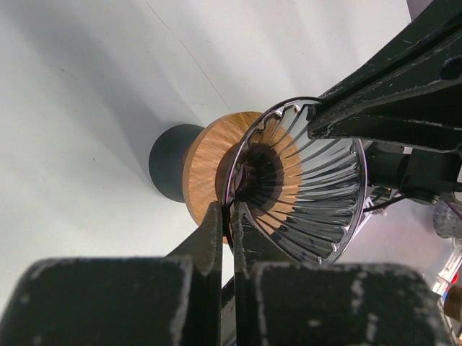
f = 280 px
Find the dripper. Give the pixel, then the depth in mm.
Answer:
(317, 180), 203 millimeters
